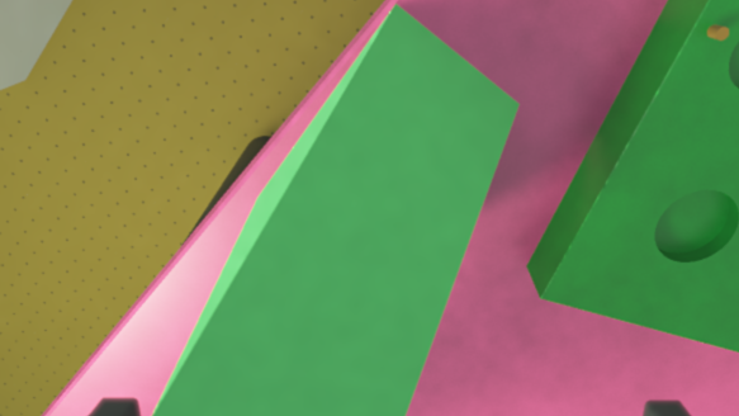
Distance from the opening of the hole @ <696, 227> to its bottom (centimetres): 0.8
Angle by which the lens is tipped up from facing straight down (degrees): 27
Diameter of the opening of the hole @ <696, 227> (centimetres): 3.8
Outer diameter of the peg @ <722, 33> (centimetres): 0.5
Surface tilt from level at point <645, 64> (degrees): 90
